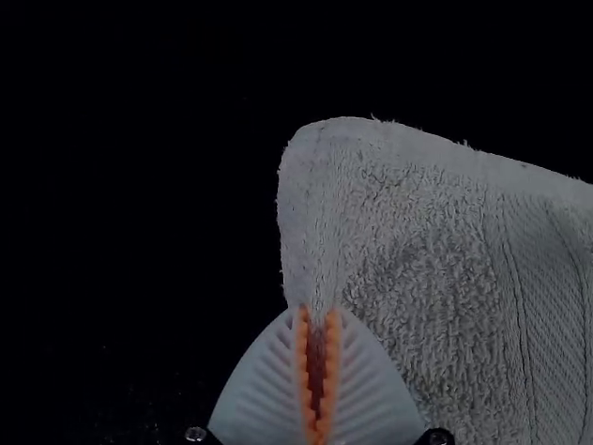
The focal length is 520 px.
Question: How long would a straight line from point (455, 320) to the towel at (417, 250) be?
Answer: around 2.6 cm

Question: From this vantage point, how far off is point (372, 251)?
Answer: around 15.6 cm

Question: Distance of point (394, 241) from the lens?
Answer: around 15.7 cm

